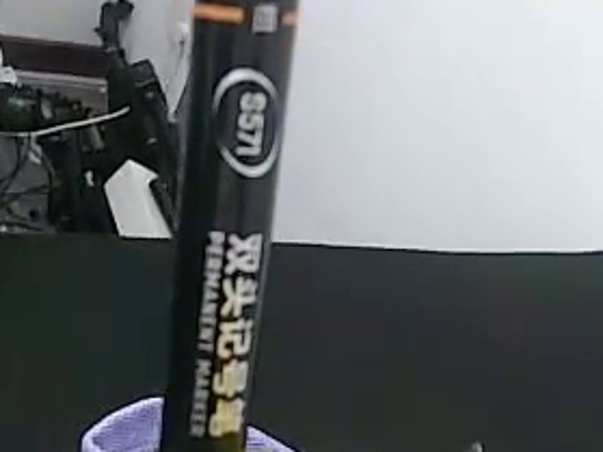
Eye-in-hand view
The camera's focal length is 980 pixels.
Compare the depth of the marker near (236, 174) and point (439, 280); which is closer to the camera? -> marker near (236, 174)
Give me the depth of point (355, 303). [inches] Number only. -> 24.2
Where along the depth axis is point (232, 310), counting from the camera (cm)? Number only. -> 12.6
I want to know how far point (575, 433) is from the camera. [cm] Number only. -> 60.8
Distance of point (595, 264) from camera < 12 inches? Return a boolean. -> False
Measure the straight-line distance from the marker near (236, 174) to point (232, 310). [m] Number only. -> 0.018
